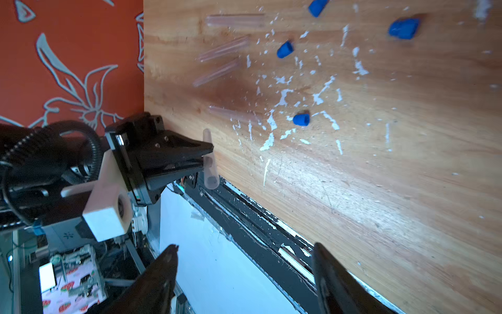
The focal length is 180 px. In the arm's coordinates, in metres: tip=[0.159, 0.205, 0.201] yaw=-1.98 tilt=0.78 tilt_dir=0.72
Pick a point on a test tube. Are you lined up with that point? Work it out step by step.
Test tube: pixel (238, 44)
Spot straight below the gripper: (342, 176)
Offset right in the image ≈ -0.188 m
Offset up in the image ≈ 0.198 m
Image right, in the arm's axes = (cos(yaw), sin(yaw)) = (cos(-1.98), sin(-1.98)) = (-0.398, -0.917)
Image up, in the arm's axes = (-sin(yaw), cos(yaw)) = (0.917, -0.398)
Move = offset right * image right + offset up * image up = -0.188 * (-0.398, -0.917) + 0.198 * (0.917, -0.398) = (0.256, 0.094) m
Target = tip + move = (0.159, 0.205) + (0.256, 0.094) = (0.415, 0.299) m
Distance to move = sqrt(0.256^2 + 0.094^2) = 0.273 m
Lined up (within 0.02 m)? 0.273 >= 0.02, so no
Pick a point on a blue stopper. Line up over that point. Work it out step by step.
Blue stopper: pixel (300, 119)
Spot straight below the gripper: (342, 176)
Offset right in the image ≈ -0.057 m
Offset up in the image ≈ 0.070 m
Image right, in the arm's axes = (cos(yaw), sin(yaw)) = (cos(-1.98), sin(-1.98)) = (-0.398, -0.917)
Image up, in the arm's axes = (-sin(yaw), cos(yaw)) = (0.917, -0.398)
Move = offset right * image right + offset up * image up = -0.057 * (-0.398, -0.917) + 0.070 * (0.917, -0.398) = (0.087, 0.024) m
Target = tip + move = (0.159, 0.205) + (0.087, 0.024) = (0.246, 0.229) m
Distance to move = sqrt(0.087^2 + 0.024^2) = 0.090 m
Lined up before moving (within 0.02 m)? 0.090 >= 0.02, so no
